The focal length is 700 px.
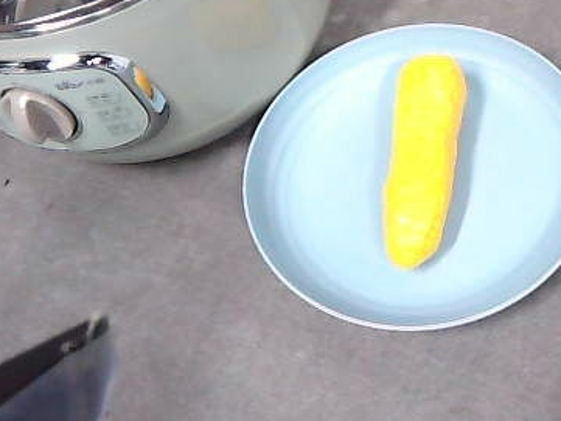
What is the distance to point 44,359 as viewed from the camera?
0.365 ft

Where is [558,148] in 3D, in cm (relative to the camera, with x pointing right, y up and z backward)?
(15.6, 3.5, -38.0)

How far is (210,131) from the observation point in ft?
1.396

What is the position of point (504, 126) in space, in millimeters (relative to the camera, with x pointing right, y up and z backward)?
(131, 49, -400)

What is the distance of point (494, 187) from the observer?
384mm

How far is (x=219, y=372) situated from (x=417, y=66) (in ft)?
0.666

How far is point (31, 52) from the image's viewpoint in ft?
1.185

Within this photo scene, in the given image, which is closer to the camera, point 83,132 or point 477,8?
point 83,132

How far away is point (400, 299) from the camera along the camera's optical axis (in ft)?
1.209

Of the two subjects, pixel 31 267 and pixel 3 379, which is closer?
pixel 3 379

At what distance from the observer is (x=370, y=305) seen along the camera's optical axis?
1.213ft

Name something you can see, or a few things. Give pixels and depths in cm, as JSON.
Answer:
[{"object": "steamer", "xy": [243, 16], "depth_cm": 38.0}, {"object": "corn", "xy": [426, 159], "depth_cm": 36.8}, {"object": "plate", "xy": [320, 187], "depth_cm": 41.6}]

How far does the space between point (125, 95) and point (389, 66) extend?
163 mm

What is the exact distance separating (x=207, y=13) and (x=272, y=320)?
167mm

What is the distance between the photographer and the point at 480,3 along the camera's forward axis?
17.85 inches

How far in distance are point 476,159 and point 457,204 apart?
0.102 ft

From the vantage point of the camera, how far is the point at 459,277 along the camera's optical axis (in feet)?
1.201

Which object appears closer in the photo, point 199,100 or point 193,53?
point 193,53
